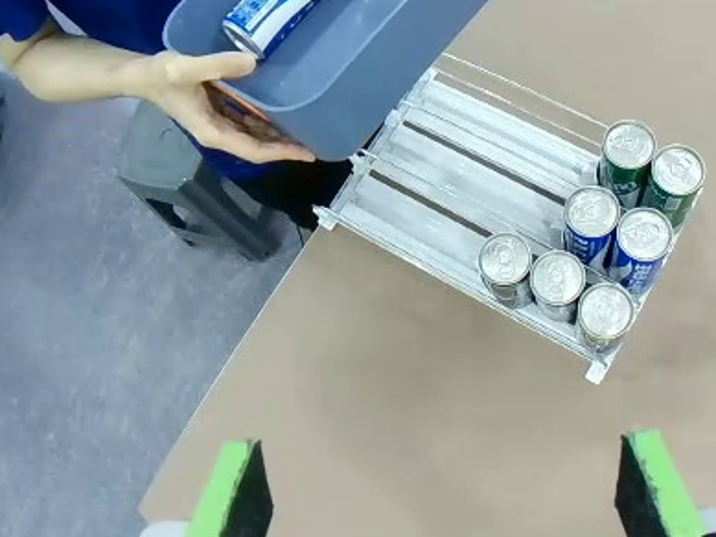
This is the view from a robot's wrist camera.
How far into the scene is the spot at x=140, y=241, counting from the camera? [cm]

194.1cm

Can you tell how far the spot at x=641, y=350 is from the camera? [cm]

66.1cm

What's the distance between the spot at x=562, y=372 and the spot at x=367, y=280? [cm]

24.6cm

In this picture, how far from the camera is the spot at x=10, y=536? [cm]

178.1cm

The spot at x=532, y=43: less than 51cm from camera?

No

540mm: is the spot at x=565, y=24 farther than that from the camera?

Yes

